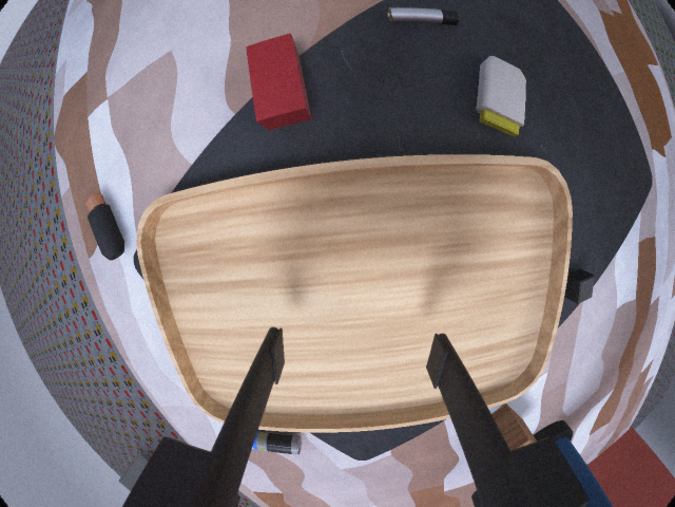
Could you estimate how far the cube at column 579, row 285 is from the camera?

Approx. 5.0 inches

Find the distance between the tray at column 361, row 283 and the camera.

Approx. 5.8 inches

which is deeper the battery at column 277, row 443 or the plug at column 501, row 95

The battery

